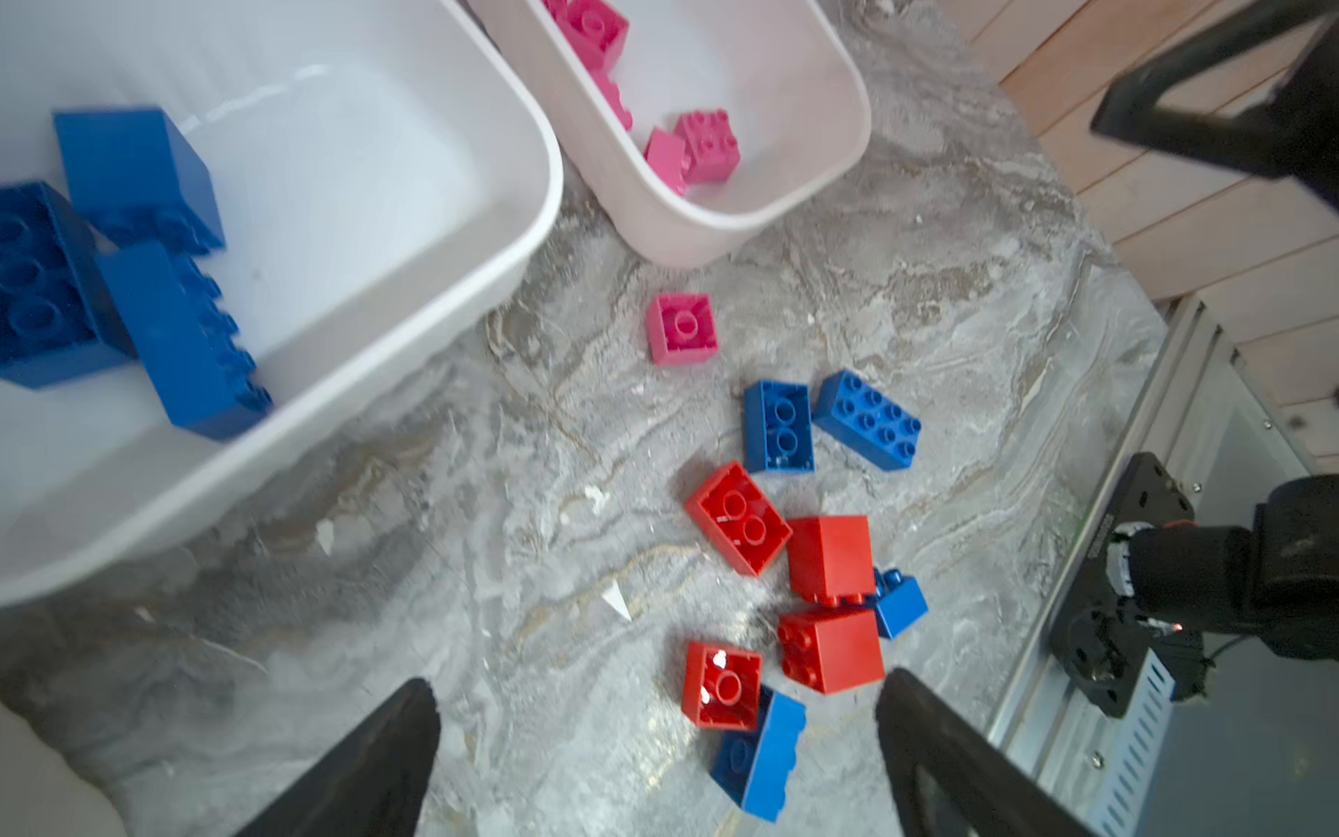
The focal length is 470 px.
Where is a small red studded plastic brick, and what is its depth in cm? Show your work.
Position in the image: (722, 681)
Edge pixels: (685, 683), (760, 692)
Apparent size = sqrt((760 - 685)^2 + (692 - 683)^2) = 76 px
True size: about 3.8 cm
Distance from the camera = focal length * true size / apparent size = 470 * 3.8 / 76 = 23.5 cm
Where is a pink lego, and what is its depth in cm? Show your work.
Position in the image: (681, 323)
Edge pixels: (676, 294), (686, 364)
Apparent size = sqrt((686 - 676)^2 + (364 - 294)^2) = 71 px
True size: about 3.7 cm
Distance from the camera = focal length * true size / apparent size = 470 * 3.7 / 71 = 24.5 cm
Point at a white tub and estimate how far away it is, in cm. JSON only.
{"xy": [360, 120], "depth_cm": 23.3}
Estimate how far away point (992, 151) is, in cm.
41.2
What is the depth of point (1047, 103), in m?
0.472
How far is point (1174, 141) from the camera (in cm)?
14.7
